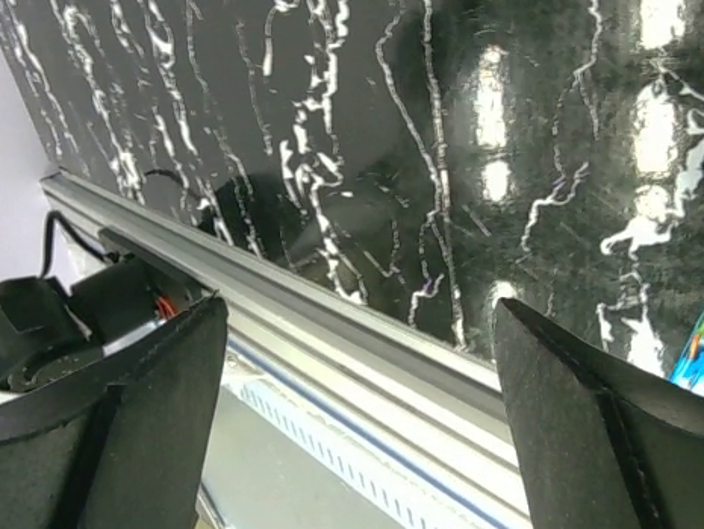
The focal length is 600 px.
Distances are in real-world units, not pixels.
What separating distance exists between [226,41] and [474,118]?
0.150 m

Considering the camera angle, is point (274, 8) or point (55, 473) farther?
point (274, 8)

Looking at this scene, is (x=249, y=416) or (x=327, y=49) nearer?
(x=327, y=49)

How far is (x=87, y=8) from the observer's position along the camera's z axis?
39.7 cm

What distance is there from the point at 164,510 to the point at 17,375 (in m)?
0.412

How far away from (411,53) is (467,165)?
0.044 m

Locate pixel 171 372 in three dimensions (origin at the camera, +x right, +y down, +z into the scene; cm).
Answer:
(-3.2, 1.9, 10.8)

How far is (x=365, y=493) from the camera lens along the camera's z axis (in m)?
0.411

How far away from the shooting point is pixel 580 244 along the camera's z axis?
0.621 feet

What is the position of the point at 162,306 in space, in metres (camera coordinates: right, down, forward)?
(-0.167, 0.037, 0.531)

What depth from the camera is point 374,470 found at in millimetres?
383

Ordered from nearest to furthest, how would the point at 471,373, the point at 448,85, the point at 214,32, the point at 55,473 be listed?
the point at 55,473 → the point at 448,85 → the point at 471,373 → the point at 214,32

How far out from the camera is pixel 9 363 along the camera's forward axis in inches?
17.65

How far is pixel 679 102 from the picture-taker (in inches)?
5.77

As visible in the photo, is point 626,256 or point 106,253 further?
point 106,253

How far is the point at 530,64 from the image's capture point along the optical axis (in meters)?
0.172

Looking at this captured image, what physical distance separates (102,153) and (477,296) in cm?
39.7

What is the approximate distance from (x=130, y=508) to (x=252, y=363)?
1.215 feet

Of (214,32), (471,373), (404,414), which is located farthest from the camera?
(404,414)

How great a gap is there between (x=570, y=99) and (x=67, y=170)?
1.916 ft

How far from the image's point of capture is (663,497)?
0.215ft

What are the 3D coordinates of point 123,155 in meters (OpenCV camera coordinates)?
(-0.183, -0.088, 0.474)

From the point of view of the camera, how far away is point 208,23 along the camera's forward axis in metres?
0.292
